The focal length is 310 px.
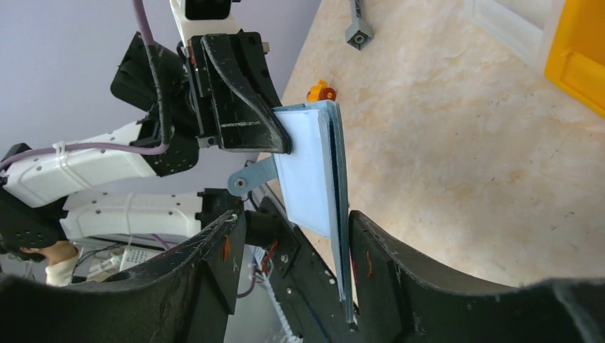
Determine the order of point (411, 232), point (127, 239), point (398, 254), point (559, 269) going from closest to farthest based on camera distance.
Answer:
point (398, 254) < point (559, 269) < point (411, 232) < point (127, 239)

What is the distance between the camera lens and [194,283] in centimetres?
7.2

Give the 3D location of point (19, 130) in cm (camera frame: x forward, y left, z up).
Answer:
(62.2, 57.8, 8.8)

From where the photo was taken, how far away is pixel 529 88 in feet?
0.87

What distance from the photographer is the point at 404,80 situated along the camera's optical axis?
40.4 centimetres

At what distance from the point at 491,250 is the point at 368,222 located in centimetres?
19.6

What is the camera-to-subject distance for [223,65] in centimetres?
25.2

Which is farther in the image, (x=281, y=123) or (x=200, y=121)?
(x=200, y=121)

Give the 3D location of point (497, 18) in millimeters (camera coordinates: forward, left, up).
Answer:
(265, -170, 134)

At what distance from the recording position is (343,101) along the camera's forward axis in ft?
1.70

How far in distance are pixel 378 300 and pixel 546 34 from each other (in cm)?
23.9

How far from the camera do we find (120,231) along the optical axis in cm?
46.9

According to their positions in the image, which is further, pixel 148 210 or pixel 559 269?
pixel 148 210

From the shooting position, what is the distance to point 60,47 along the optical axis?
0.60m

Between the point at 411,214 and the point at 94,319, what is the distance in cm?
33.2

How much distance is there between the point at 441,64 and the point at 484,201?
0.17 m

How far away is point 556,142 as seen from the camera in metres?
0.24

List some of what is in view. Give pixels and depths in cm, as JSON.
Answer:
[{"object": "card holder", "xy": [310, 172], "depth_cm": 22.0}]
